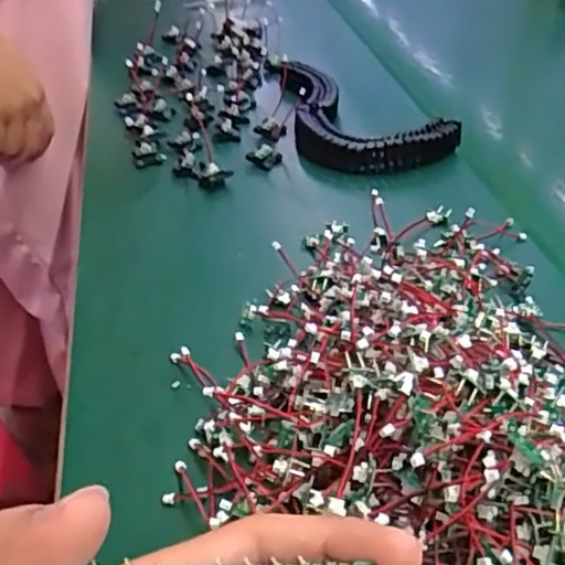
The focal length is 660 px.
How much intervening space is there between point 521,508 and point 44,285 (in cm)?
65.0

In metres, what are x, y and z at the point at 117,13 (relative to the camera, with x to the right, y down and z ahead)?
(-0.235, -0.383, 0.969)

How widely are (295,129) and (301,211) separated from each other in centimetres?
11.1

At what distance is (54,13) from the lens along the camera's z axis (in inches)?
25.21

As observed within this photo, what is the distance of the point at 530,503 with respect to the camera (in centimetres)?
26.4

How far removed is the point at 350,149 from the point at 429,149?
64 mm

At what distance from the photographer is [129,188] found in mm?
553

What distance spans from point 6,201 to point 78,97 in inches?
5.58

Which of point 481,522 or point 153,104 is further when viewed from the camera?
point 153,104

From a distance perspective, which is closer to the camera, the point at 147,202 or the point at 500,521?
the point at 500,521

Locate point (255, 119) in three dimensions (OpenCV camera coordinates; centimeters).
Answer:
(-2.5, -14.9, 61.8)

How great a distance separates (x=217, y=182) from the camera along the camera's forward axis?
51.3 cm

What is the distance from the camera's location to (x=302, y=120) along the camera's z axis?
0.552 metres

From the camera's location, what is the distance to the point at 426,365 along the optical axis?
0.285 metres

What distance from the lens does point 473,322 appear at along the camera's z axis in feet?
1.056

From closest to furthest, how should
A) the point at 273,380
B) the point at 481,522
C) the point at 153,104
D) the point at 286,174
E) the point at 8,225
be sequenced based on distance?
the point at 481,522
the point at 273,380
the point at 286,174
the point at 153,104
the point at 8,225

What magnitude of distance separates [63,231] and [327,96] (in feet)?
1.091

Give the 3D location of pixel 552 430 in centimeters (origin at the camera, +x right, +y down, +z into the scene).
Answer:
(11.2, 6.2, 27.2)

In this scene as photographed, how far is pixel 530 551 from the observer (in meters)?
0.257

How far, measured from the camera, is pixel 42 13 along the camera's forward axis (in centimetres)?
63.5

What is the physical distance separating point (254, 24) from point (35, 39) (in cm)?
22.4

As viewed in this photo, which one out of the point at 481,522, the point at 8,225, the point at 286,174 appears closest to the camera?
the point at 481,522
